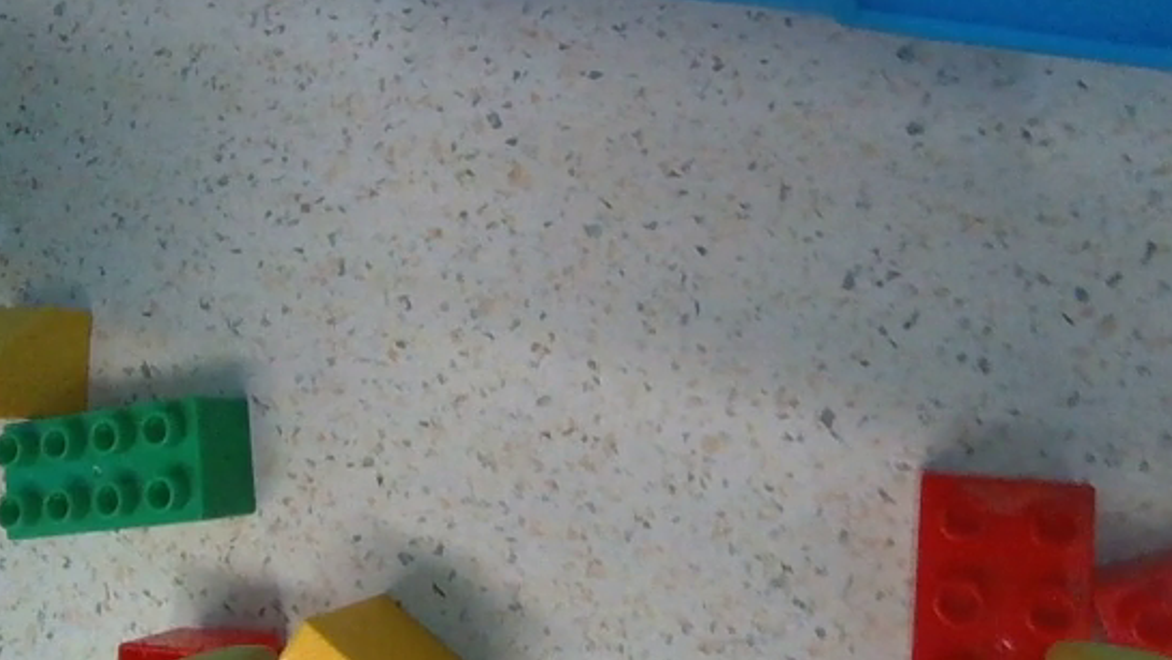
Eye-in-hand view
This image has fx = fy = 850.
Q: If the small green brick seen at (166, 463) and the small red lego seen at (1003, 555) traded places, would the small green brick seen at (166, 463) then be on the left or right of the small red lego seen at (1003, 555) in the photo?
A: right
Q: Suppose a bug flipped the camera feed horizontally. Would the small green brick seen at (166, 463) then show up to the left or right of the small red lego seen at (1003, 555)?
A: right
